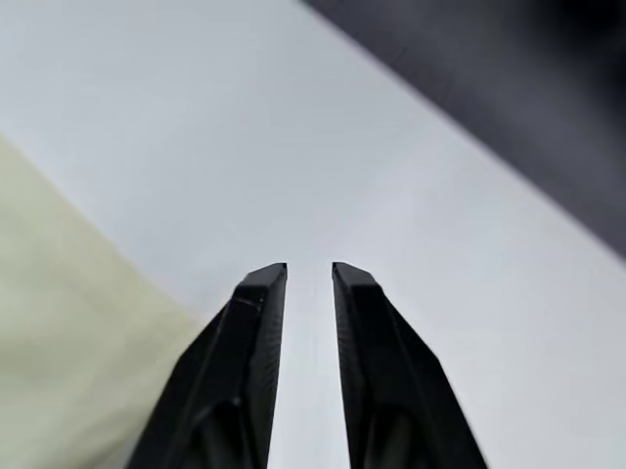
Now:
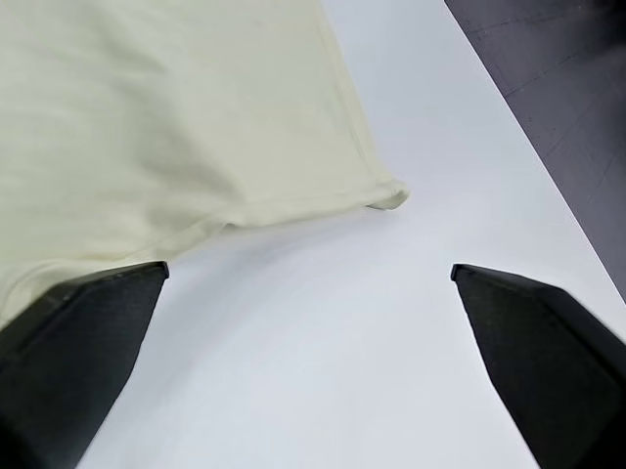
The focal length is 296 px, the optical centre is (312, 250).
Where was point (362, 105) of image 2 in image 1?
[53, 196]
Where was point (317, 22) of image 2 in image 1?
out of view
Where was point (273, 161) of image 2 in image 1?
out of view
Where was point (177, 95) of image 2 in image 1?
out of view
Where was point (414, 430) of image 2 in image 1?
out of view
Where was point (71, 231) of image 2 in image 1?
out of view
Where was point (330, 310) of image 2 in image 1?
out of view
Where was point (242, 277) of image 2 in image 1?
out of view
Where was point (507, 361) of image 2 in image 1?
on the gripper
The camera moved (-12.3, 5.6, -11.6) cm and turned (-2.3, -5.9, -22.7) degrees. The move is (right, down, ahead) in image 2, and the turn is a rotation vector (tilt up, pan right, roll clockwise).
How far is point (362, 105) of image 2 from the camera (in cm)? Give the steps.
Match in image 1: (53, 196)
Lens distortion: small
With the camera's turn undone = (53, 196) rotated by (2.3, 5.9, 22.7) degrees = (138, 104)
Shift in x = 138 - 362 = -224 px
Pixels from centre = 138 - 312 = -174 px
Depth = (focal length · move right - pixels from centre · move ahead) / shift = (296 · (-12.3) - (-174) · (-11.6)) / (-224) = (-3640.8 - 2018.4) / (-224) = -5659.2 / (-224) = 25.3 cm
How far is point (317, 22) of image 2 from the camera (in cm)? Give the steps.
Match in image 1: out of view, so can't triangulate
Depth ≈ 25.5 cm
